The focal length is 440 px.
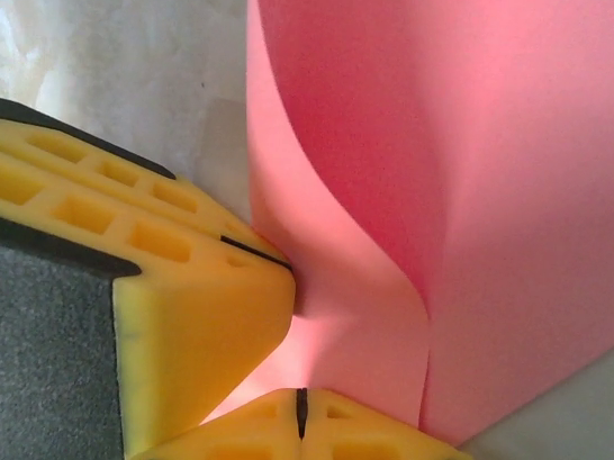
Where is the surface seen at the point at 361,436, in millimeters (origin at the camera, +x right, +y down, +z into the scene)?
(9, 33, 69)

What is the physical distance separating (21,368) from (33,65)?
0.157m

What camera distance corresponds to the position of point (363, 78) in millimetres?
71

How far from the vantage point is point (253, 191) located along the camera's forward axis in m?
0.093

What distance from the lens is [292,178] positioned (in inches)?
3.18

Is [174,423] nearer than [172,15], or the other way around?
[174,423]

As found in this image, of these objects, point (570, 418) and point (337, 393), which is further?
point (337, 393)

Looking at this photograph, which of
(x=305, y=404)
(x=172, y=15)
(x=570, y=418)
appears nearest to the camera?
(x=570, y=418)

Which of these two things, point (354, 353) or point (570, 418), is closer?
point (570, 418)

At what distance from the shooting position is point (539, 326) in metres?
0.062

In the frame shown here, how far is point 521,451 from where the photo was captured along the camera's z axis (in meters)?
0.066

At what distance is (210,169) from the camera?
0.106 metres

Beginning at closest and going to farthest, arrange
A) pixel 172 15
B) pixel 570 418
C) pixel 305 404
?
pixel 570 418
pixel 305 404
pixel 172 15

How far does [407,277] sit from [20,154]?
0.069m

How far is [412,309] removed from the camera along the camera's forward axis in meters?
0.072

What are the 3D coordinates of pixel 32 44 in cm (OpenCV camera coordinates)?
(-10.5, -7.1, 16.9)

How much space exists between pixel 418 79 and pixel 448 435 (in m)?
0.058

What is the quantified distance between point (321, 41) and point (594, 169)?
45 mm

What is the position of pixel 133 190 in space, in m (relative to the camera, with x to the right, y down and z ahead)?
(-0.033, -0.007, 0.083)

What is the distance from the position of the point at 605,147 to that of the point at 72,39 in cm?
15.5

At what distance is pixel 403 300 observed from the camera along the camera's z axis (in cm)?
7.3

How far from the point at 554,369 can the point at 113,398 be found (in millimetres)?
62

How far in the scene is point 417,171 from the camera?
0.227ft
